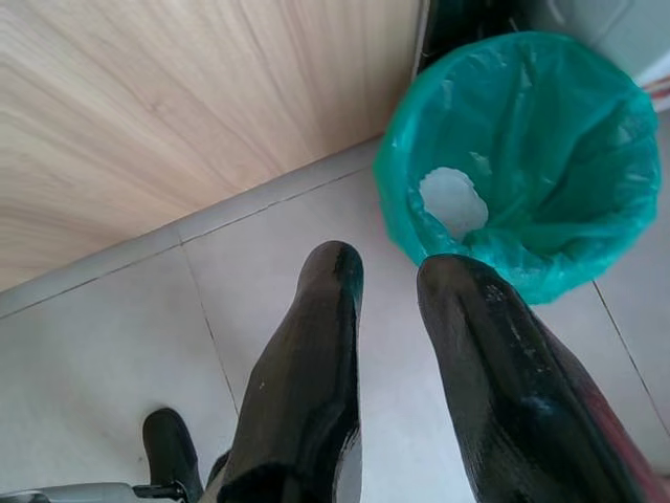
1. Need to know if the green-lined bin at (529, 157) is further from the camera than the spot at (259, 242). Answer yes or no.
no
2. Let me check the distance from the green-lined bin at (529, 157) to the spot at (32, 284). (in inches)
30.5 inches
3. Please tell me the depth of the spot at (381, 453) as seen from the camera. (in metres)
0.608 metres
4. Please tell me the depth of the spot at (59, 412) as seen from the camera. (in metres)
0.658 metres
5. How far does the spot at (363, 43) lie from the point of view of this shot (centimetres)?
39.3 centimetres
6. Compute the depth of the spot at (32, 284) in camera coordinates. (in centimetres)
68.8 centimetres
